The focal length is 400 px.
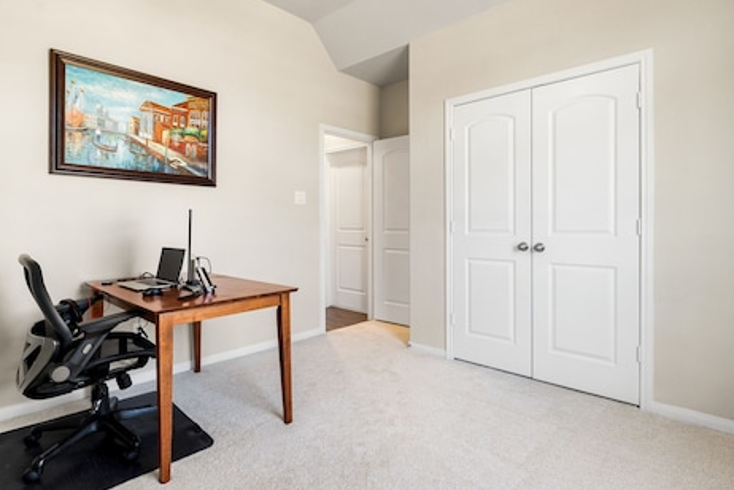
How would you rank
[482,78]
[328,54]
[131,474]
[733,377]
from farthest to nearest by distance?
1. [328,54]
2. [482,78]
3. [733,377]
4. [131,474]

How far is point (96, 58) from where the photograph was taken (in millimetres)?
2524

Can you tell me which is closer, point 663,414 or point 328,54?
point 663,414

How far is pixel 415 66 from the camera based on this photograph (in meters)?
3.45

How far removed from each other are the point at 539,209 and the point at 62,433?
320 centimetres

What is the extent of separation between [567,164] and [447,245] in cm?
109

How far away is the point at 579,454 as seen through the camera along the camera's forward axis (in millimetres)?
2002

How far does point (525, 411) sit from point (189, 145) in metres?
2.96

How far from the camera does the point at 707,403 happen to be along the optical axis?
2.28 metres

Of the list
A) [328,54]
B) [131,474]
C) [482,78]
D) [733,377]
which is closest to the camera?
[131,474]

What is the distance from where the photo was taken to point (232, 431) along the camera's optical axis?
7.10 feet

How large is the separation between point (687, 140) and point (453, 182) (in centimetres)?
149

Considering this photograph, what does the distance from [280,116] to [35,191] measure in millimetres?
1953

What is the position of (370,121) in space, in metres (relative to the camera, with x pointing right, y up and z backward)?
(0.04, 1.42, -4.51)

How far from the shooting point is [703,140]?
221 cm

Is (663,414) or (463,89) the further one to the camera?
(463,89)

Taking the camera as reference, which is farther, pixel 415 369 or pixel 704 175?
pixel 415 369

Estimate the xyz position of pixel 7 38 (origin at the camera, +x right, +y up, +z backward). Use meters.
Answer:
(-2.08, 1.19, -2.19)

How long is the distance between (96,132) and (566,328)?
3392 mm

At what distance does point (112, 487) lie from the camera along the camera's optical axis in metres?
1.71

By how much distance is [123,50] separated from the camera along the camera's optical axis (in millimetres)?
2645

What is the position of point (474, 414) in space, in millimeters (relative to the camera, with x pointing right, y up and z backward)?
(625, -987, -2395)

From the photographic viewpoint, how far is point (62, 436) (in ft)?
6.97
